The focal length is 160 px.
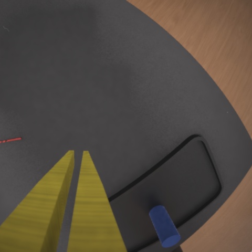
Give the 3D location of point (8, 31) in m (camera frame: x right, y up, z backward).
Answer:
(-0.166, 0.145, -0.170)

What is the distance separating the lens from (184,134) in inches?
10.50

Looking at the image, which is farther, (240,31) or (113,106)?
(240,31)

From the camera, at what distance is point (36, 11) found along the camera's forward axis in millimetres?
174

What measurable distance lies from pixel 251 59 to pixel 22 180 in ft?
5.04

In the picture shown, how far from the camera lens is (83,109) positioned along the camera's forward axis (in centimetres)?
22.3

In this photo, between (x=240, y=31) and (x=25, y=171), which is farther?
(x=240, y=31)

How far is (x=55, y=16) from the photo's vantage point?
0.18 m

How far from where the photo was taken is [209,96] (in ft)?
0.86

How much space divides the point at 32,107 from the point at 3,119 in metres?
0.06

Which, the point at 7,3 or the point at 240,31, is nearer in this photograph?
the point at 7,3

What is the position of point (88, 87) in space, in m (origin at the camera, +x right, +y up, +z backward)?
(-0.050, 0.052, -0.218)

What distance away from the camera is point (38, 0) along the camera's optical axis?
169mm

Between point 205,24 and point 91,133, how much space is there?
107.2 centimetres

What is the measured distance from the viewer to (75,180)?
9.69 inches

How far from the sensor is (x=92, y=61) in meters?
0.21

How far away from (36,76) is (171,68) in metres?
0.20

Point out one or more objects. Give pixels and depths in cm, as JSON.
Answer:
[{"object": "cylinder", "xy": [164, 227], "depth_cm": 23.6}, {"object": "tray", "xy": [169, 189], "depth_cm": 28.5}]
